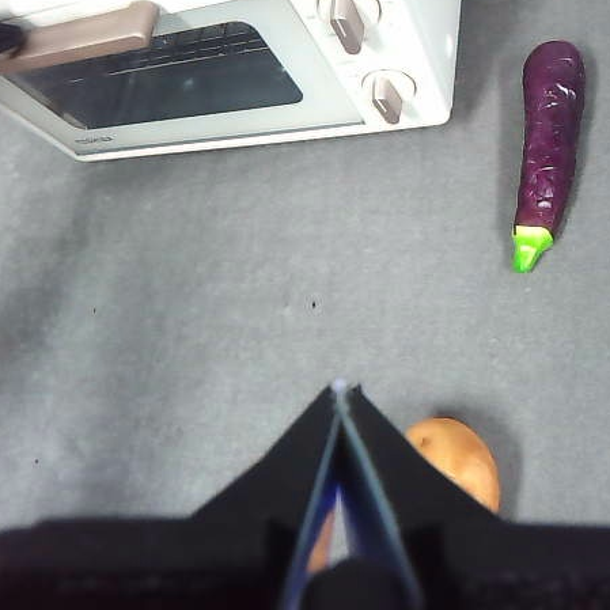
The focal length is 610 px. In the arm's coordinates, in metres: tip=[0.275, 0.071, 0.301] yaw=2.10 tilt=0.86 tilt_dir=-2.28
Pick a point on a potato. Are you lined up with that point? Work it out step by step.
Potato: at (458, 459)
Going straight down, the gripper lands at: (503, 507)
Error right in the image ~ -0.017 m
Error up in the image ~ 0.022 m
Image right, in the arm's axes = (cos(yaw), sin(yaw)) = (cos(2.10), sin(2.10)) = (-0.505, 0.863)
Image up, in the arm's axes = (-sin(yaw), cos(yaw)) = (-0.863, -0.505)
Move = error right * image right + error up * image up = -0.017 * (-0.505, 0.863) + 0.022 * (-0.863, -0.505) = (-0.010, -0.026) m
New position = tip + move = (0.275, 0.071) + (-0.010, -0.026) = (0.265, 0.045) m
Length of the move = sqrt((-0.010)**2 + (-0.026)**2) = 0.028 m
Lined up (within 0.02 m)? 0.028 >= 0.02, so no
